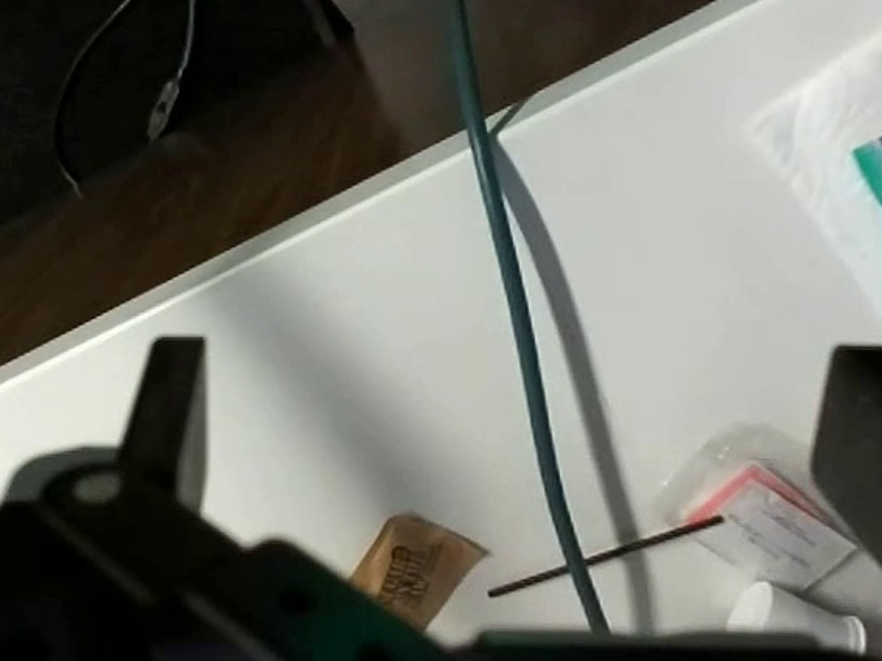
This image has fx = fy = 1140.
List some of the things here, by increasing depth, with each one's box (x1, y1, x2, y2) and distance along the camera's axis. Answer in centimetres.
1. small clear plastic bag: [656, 425, 856, 591], 53.4 cm
2. brown paper packet: [350, 513, 487, 630], 56.9 cm

